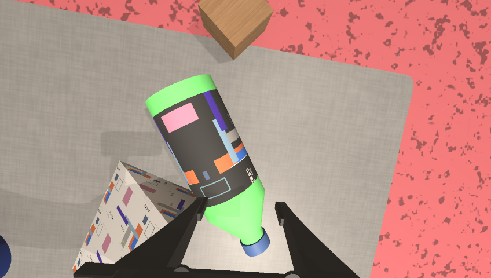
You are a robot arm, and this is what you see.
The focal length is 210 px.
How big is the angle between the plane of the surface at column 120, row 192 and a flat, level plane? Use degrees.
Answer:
45
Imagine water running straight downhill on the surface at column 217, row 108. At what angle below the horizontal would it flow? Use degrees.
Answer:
54
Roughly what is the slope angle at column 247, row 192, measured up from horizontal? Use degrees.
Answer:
32
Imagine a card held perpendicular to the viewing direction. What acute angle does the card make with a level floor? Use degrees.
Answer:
8
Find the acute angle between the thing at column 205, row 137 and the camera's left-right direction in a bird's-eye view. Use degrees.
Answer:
65
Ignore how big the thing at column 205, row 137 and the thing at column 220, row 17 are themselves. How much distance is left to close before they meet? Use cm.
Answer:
3.3
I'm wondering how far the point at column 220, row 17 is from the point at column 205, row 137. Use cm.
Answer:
10.8
